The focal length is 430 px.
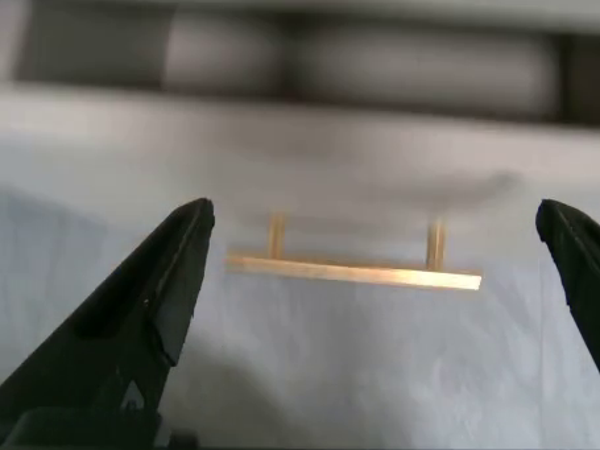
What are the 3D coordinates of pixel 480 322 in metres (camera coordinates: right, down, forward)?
(0.275, 0.149, 0.632)

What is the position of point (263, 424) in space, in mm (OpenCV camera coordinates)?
(-55, 305, 669)

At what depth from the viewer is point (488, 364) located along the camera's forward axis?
624mm

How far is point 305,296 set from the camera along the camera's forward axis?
26.66 inches

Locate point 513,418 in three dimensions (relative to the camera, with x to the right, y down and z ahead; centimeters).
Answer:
(31.7, 28.9, 61.0)

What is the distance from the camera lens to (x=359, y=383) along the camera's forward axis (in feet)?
2.133

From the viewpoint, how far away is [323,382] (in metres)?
0.659

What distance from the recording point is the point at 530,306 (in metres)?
0.624

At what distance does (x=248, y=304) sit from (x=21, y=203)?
1.377 feet

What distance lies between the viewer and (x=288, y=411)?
664mm

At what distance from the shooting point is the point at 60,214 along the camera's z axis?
2.469ft

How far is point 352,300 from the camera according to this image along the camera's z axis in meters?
0.665

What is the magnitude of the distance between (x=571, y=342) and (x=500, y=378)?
0.120m

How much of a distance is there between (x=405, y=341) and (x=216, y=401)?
0.303 m

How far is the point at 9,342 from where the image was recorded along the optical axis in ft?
2.419

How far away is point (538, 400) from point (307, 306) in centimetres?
37.4

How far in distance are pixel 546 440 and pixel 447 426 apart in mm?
147

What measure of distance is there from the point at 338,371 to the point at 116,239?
0.415 metres
